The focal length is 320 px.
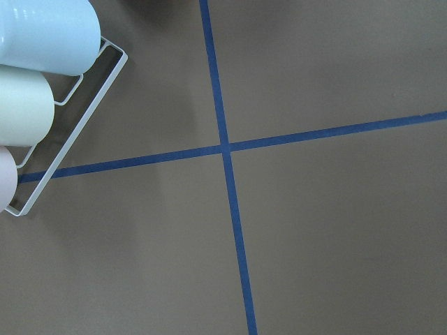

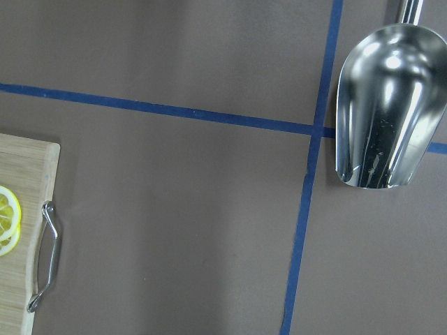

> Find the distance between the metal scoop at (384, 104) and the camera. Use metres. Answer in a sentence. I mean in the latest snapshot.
The metal scoop at (384, 104) lies at roughly 0.289m from the camera.
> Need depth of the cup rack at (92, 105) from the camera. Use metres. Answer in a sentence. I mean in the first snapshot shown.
The distance from the camera to the cup rack at (92, 105) is 0.392m.
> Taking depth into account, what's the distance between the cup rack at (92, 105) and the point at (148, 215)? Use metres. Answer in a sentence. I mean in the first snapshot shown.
From the cup rack at (92, 105) to the point at (148, 215) it is 0.149m.
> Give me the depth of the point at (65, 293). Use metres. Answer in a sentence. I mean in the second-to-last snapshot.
The point at (65, 293) has a depth from the camera of 0.392m.
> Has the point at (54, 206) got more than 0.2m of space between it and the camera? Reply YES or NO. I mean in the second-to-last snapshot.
YES
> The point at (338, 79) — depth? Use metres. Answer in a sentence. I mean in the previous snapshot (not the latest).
From the lens, the point at (338, 79) is about 0.382m away.
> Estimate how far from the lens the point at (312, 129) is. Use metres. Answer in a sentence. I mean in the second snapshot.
The picture puts the point at (312, 129) at a depth of 0.325m.
